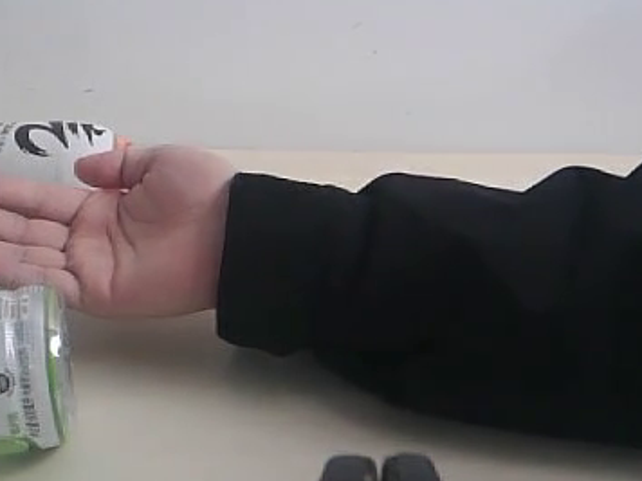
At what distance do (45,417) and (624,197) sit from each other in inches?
9.81

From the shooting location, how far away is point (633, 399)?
0.36 metres

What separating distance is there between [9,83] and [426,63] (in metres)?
0.30

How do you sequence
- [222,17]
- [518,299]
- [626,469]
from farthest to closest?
[222,17]
[626,469]
[518,299]

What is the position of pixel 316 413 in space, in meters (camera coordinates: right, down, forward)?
(-0.002, 0.082, 0.421)

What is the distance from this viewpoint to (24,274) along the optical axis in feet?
1.29

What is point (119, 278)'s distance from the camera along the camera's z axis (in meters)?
0.40

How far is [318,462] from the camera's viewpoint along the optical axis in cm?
39.1

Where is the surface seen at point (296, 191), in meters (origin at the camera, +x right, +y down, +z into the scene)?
(-0.010, -0.021, 0.388)

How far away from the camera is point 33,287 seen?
0.38 metres

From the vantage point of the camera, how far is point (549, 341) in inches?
13.91

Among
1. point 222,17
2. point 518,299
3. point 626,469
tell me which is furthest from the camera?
point 222,17

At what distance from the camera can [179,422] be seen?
1.355 feet

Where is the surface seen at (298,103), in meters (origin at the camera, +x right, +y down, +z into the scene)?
(-0.017, -0.104, 0.682)

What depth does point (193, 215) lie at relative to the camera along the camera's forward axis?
15.38 inches

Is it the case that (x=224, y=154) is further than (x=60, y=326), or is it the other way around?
(x=224, y=154)

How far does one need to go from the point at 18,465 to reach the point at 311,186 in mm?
173

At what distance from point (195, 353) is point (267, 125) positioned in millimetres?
275

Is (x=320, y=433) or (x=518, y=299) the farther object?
(x=320, y=433)

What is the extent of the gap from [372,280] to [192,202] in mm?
86

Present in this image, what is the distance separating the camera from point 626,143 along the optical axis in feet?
2.32

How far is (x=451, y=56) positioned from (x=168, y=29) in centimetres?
20.6

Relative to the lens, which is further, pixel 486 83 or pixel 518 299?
pixel 486 83
